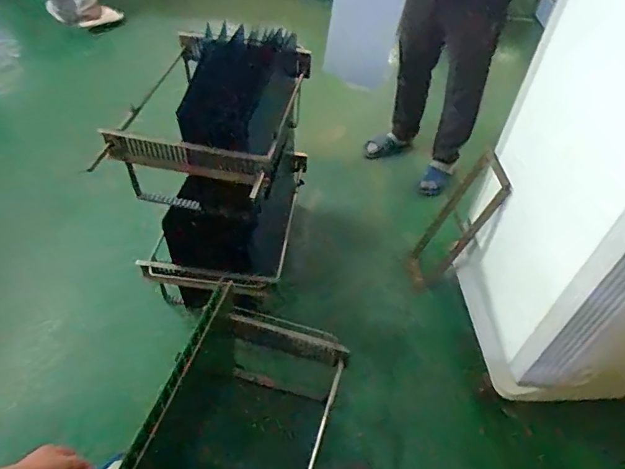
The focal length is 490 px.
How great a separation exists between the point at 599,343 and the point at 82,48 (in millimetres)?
1393

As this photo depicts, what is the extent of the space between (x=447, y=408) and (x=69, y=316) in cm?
124.7

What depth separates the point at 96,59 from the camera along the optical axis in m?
1.15

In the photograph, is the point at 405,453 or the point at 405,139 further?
the point at 405,139

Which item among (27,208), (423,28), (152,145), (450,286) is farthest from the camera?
(423,28)

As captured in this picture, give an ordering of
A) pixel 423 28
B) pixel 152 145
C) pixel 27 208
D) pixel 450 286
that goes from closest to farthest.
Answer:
1. pixel 152 145
2. pixel 27 208
3. pixel 450 286
4. pixel 423 28

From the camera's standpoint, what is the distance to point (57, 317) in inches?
60.90

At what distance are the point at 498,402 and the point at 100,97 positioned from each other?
145.2 cm

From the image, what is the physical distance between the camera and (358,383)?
1.71 m

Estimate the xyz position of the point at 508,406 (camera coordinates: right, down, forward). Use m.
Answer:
(0.600, 0.526, 1.490)

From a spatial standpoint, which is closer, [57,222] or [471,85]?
[57,222]

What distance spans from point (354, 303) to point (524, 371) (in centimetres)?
65.2

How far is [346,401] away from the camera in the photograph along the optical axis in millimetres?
1693

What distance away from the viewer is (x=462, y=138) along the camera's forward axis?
219.8cm

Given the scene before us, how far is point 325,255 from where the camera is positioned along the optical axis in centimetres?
192.9

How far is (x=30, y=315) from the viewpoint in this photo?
5.116 feet

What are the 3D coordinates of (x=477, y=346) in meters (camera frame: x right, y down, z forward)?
(0.540, 0.366, 1.588)

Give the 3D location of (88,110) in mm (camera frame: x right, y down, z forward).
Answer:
(-583, -322, 1264)

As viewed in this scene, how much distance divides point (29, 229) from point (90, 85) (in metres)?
0.55

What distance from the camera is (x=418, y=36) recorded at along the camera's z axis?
6.793ft

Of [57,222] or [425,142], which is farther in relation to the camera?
[425,142]

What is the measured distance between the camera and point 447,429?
60.56 inches

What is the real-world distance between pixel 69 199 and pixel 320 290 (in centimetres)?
92.3
